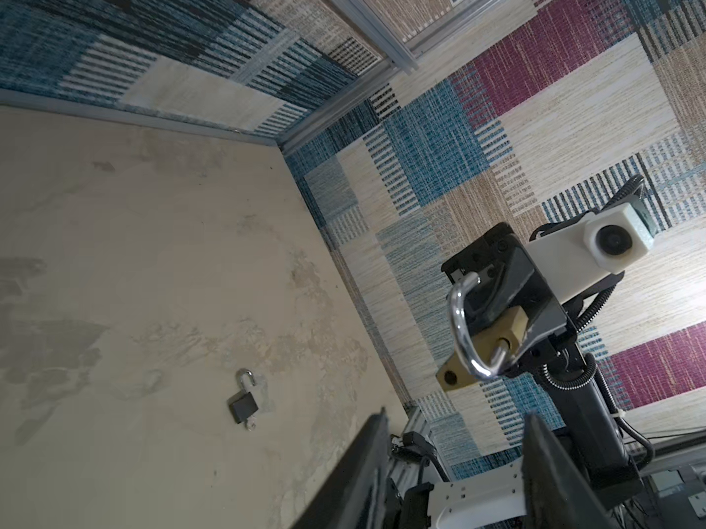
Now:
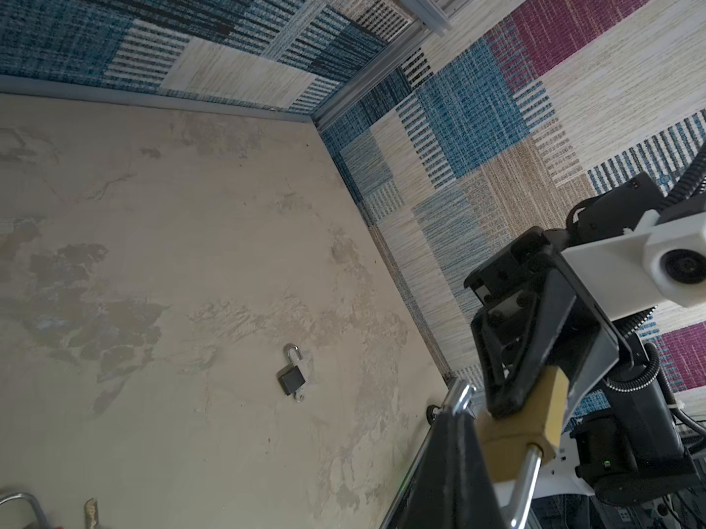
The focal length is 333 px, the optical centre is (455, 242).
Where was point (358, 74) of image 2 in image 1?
[327, 103]
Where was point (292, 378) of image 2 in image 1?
[244, 405]
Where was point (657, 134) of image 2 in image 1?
[600, 172]
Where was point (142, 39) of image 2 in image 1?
[106, 54]
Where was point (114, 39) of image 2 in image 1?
[75, 52]
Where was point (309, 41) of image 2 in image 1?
[279, 69]
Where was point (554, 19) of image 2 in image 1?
[511, 68]
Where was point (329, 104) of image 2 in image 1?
[296, 130]
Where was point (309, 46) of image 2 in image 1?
[279, 73]
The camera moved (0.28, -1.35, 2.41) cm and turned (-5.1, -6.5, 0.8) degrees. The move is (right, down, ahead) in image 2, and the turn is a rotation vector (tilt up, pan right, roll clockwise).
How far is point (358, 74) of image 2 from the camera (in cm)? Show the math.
In image 1: (327, 103)
Lens distortion: small, but non-square pixels can throw off triangulation
Estimated depth ≈ 77.7 cm
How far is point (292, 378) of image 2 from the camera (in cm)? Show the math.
In image 1: (244, 405)
Lens distortion: small, but non-square pixels can throw off triangulation
Estimated depth ≈ 50.3 cm
